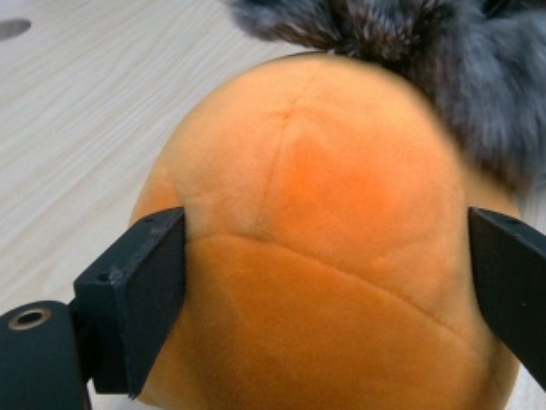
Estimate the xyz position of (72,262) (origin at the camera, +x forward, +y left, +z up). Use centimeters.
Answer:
(18.6, 9.8, -2.8)

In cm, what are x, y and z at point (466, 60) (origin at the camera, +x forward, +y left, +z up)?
(8.3, -4.5, 3.4)

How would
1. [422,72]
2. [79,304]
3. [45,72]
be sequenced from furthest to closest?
[45,72]
[422,72]
[79,304]

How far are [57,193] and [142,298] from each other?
0.182m

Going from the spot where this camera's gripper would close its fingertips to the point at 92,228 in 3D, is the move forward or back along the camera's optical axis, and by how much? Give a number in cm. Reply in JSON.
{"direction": "forward", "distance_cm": 8.6}

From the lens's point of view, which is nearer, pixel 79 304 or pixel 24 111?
pixel 79 304

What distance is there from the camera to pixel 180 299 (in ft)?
0.281

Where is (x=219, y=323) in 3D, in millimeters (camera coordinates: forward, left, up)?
(84, 12, -27)

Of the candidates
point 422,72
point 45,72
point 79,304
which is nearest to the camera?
point 79,304

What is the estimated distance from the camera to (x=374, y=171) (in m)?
0.080

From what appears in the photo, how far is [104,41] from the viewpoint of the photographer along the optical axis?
1.107 feet

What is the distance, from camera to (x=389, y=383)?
3.08 inches

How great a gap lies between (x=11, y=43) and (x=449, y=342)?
0.427 metres

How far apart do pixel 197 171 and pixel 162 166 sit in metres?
0.013

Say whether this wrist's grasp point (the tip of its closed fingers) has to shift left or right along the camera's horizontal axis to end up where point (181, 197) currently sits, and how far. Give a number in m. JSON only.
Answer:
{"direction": "left", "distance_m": 0.038}

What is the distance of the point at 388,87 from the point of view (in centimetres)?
8.8

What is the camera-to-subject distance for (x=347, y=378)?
7.8 centimetres

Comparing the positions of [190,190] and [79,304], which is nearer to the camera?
[79,304]

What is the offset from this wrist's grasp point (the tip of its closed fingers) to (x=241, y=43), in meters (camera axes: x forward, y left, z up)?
(0.204, 0.042, 0.145)

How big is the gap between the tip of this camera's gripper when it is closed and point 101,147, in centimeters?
18.4

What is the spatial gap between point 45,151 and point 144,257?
0.715 feet

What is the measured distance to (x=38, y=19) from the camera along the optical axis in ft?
1.253

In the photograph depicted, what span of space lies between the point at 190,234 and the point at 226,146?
0.023 metres

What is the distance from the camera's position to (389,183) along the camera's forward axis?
8.0 cm

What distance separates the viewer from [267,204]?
0.268 feet

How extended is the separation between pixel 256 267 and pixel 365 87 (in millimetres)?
49
